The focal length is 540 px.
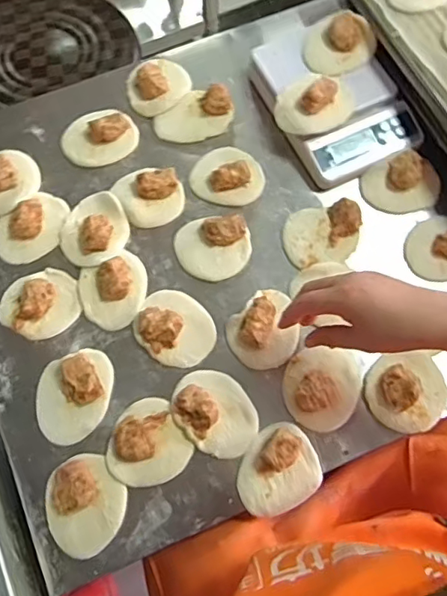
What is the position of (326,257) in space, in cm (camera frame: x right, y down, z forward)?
(12.7, -5.0, 66.3)

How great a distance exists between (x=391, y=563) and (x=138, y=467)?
27.3cm

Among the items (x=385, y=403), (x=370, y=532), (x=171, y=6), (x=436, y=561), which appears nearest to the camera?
(x=436, y=561)

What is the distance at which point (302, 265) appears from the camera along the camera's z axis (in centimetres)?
66.4

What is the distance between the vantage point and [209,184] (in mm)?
694

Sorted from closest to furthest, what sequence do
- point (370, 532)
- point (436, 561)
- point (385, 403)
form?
point (436, 561) → point (370, 532) → point (385, 403)

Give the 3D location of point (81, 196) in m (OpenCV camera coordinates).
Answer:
(-0.184, -0.132, 0.693)

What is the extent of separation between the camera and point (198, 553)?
22.28 inches

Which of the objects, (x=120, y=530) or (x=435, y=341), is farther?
(x=120, y=530)

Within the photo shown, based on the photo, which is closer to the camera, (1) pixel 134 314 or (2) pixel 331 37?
(1) pixel 134 314

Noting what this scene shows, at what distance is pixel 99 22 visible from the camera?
3.207 ft

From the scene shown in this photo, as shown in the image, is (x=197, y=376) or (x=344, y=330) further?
(x=197, y=376)

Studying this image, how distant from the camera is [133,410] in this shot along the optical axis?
58.9 centimetres

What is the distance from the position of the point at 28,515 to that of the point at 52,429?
0.09 metres

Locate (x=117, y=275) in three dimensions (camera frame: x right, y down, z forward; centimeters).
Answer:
(-12.4, -2.6, 62.9)

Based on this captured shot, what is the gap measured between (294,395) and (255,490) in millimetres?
110

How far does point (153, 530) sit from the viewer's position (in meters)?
0.56

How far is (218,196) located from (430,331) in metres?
0.34

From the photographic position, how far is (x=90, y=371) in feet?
1.95

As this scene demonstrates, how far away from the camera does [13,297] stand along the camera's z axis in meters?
0.63

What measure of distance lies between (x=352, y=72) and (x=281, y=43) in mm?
103

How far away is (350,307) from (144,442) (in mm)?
259

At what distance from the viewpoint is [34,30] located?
0.96 m
